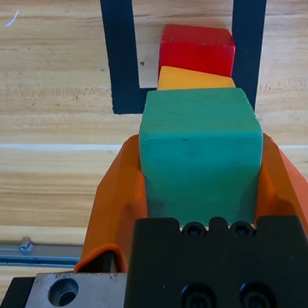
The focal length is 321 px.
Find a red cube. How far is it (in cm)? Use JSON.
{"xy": [196, 54], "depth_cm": 16.7}
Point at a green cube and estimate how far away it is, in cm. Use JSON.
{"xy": [199, 148], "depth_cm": 10.7}
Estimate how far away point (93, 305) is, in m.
0.071
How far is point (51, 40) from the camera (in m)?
0.211
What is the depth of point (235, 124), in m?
0.108
